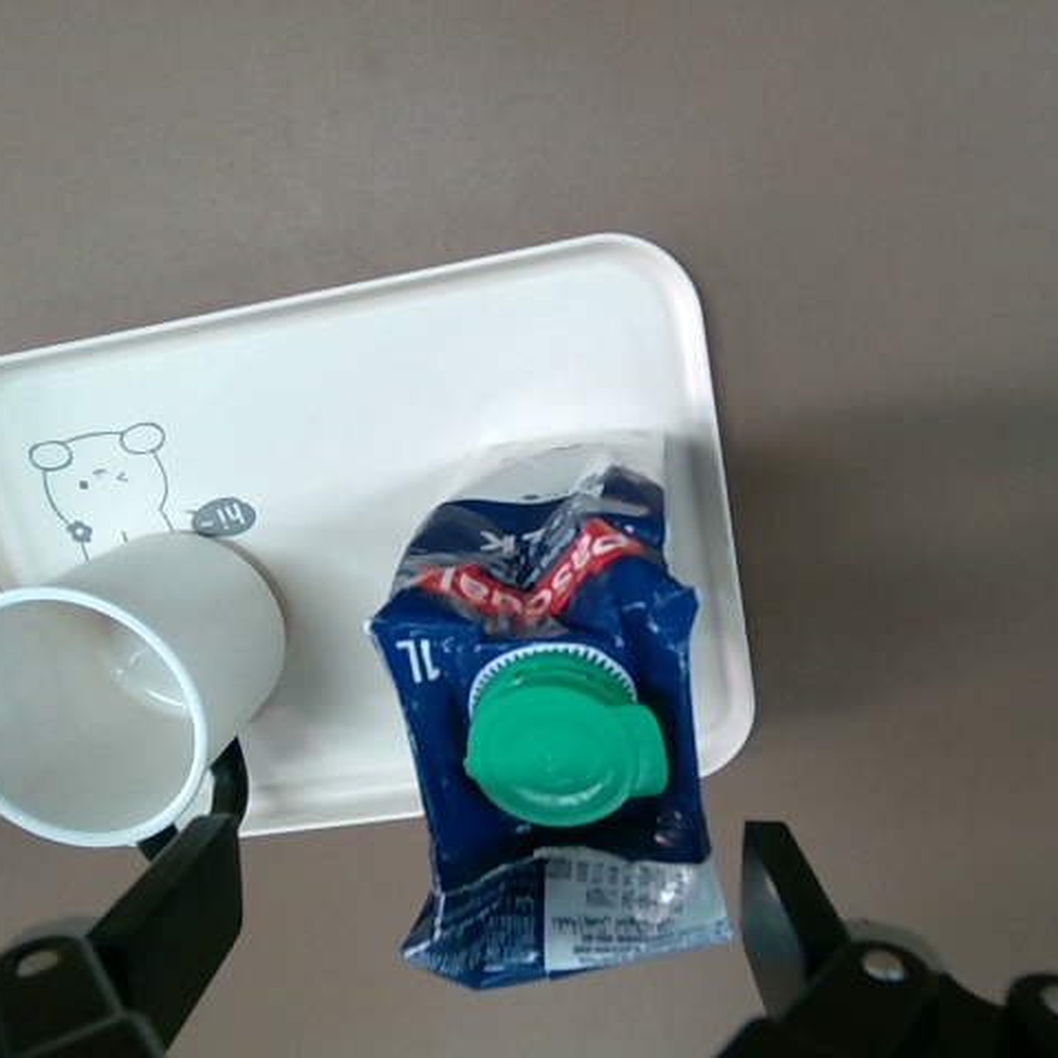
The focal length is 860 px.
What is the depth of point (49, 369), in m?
0.34
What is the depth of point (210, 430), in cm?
34.1
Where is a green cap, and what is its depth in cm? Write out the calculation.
Location: (563, 743)
Opposite edges: (470, 735), (660, 735)
Size in pixels = 660 - 470 = 190 px
Actual size: about 3.3 cm
Distance from the camera = focal length * actual size / size in pixels = 860 * 3.3 / 190 = 14.9 cm
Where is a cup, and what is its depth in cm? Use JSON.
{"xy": [89, 693], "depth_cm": 34.6}
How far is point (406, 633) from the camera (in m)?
0.16
